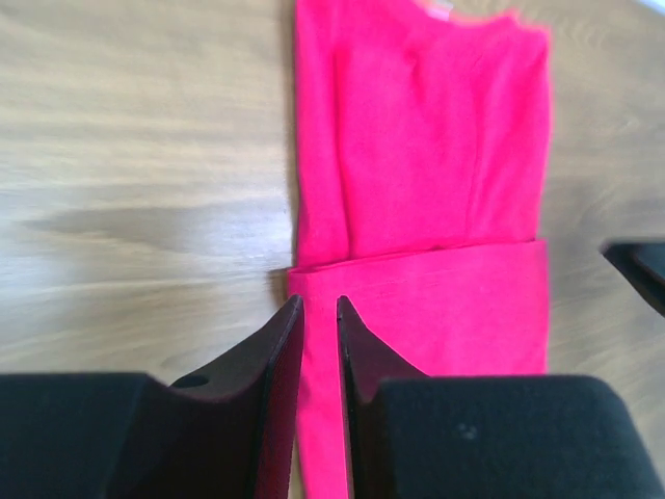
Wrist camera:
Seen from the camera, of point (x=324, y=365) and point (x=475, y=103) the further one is point (x=475, y=103).
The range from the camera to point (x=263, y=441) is 71 mm.
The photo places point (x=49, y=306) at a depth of 187 mm.
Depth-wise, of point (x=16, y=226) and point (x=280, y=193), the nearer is point (x=16, y=226).
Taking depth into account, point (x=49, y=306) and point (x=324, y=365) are 149 mm apart.
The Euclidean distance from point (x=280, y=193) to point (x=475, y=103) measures 181 mm.
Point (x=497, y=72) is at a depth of 327 mm.
